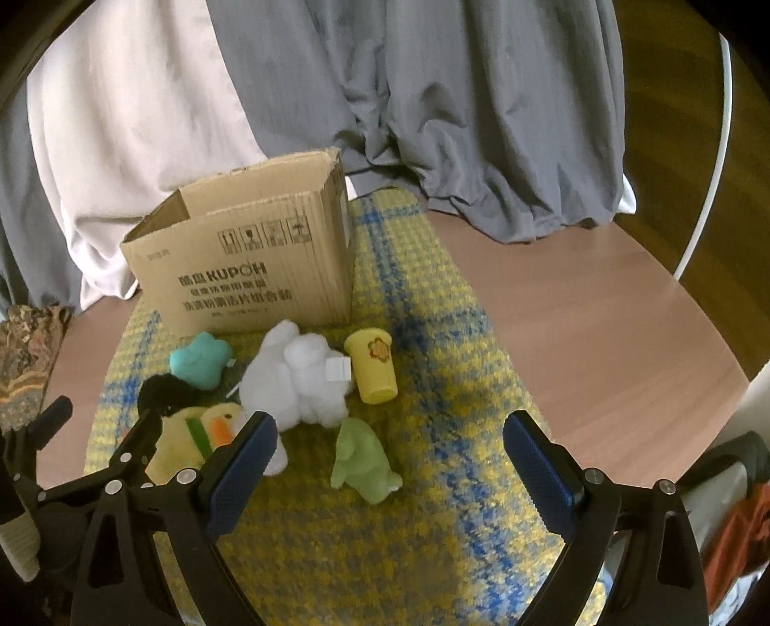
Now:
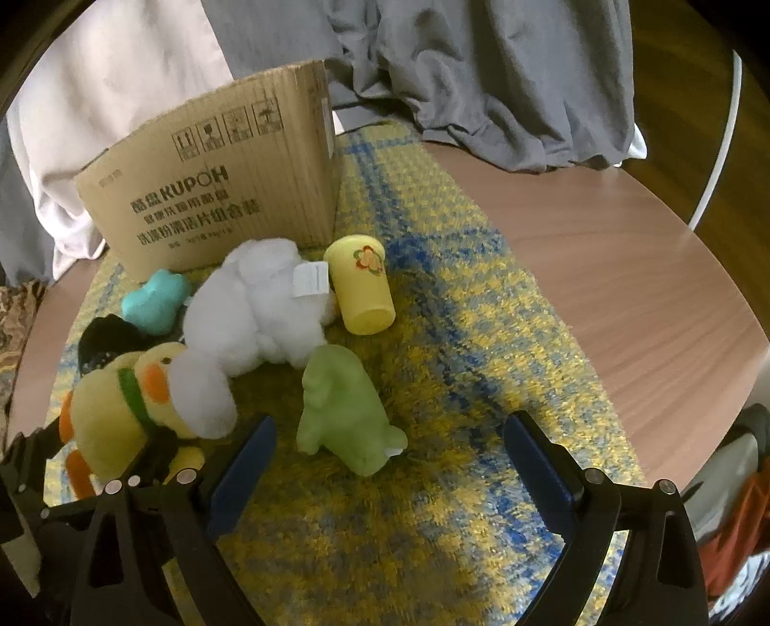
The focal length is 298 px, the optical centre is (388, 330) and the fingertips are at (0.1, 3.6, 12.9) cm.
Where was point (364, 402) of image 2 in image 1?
[375, 457]
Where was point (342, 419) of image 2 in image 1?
[361, 468]
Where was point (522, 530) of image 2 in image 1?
[482, 545]
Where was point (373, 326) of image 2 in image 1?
[381, 398]
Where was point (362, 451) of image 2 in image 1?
[372, 488]
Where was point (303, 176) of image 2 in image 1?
[328, 276]
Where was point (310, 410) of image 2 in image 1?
[340, 461]
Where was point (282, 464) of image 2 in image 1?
[314, 495]
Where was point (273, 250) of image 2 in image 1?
[311, 345]
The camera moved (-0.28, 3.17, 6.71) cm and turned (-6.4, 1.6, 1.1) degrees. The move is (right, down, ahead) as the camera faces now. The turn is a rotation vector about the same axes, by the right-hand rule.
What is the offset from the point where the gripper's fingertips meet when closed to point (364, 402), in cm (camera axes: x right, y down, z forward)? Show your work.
In image 1: (375, 457)
Lens distortion: too large to triangulate
Depth ≈ 12.2 cm
Right of the camera = (x − centre x) × depth / focal length = (364 − 388) × 12.2 / 298 = -1.0 cm
Down from the camera = (y − centre y) × depth / focal length = (402 − 330) × 12.2 / 298 = 2.9 cm
From the fingertips = (right, down, depth) − fingertips = (-1.0, 2.9, 12.2) − (0.1, 3.6, 12.9) = (-1.1, -0.7, -0.7) cm
Between the fingers? yes
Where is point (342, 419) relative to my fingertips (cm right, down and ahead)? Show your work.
In image 1: (361, 468)
Lens distortion: too large to triangulate
Depth ≈ 11.6 cm
Right of the camera ≈ -1.9 cm
Down from the camera ≈ 3.6 cm
From the fingertips = (right, down, depth) − fingertips = (-1.9, 3.6, 11.6) − (0.1, 3.6, 12.9) = (-2.0, 0.0, -1.3) cm
Between the fingers? yes
